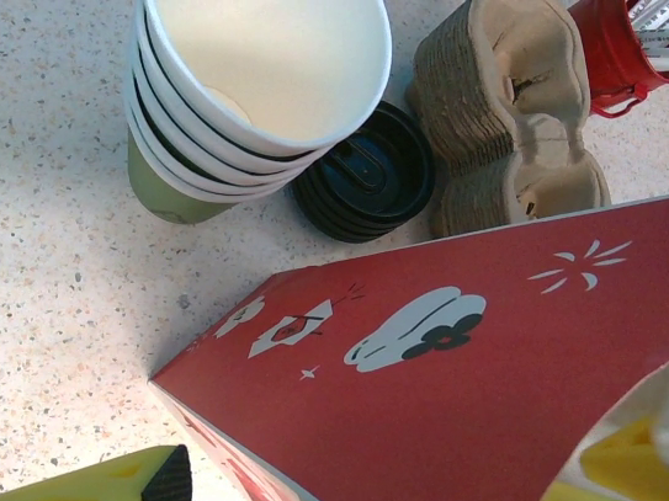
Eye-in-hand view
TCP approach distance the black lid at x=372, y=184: 0.259 metres.
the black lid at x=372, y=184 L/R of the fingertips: Right.
